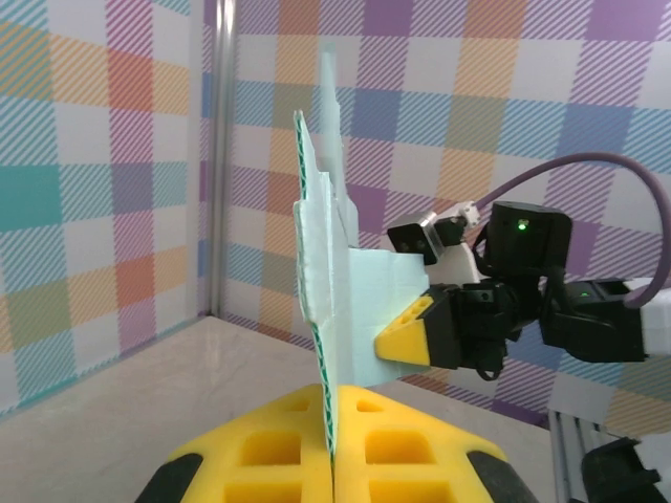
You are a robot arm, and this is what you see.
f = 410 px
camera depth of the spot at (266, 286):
93.9 cm
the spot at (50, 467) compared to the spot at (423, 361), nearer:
the spot at (423, 361)
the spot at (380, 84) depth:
73.6 cm
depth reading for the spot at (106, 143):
66.2 cm
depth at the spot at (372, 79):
74.0 cm
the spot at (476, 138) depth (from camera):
69.1 cm
